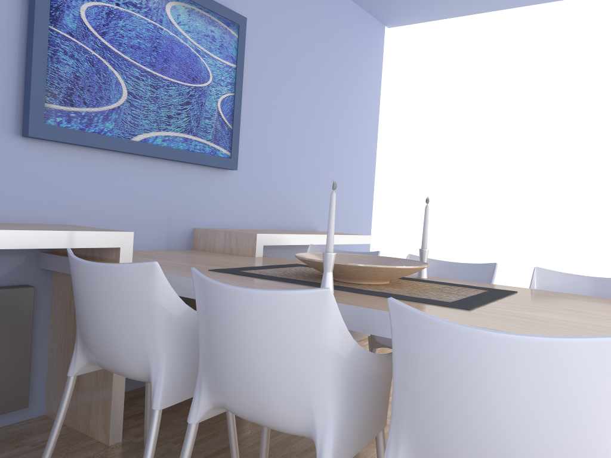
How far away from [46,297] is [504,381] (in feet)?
6.63

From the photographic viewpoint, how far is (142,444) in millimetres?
2099

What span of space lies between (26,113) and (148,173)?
2.24ft

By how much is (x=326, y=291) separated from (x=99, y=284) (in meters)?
0.75

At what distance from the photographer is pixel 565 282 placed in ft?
7.45

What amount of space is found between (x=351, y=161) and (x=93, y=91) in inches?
96.7

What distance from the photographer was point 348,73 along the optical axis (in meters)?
4.28

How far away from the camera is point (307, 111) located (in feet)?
12.6

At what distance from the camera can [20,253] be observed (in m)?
2.19

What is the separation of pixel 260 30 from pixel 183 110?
922 mm

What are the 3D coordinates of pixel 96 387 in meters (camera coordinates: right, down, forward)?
(-0.84, 0.63, 2.12)

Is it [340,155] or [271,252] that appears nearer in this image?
[271,252]

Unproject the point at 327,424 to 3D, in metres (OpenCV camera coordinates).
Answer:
(0.05, 0.45, 1.21)

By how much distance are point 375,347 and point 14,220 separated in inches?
63.3

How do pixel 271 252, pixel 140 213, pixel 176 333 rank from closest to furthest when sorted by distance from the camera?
1. pixel 176 333
2. pixel 140 213
3. pixel 271 252

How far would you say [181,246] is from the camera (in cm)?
292

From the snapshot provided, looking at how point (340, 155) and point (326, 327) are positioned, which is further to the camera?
point (340, 155)

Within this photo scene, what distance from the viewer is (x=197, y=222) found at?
301cm

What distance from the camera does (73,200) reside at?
2.37 metres

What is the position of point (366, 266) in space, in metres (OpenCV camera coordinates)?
(0.20, 0.12, 1.72)

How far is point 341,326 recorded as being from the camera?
1.21 meters

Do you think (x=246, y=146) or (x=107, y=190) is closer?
(x=107, y=190)

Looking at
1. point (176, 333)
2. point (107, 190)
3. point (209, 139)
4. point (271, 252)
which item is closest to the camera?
point (176, 333)
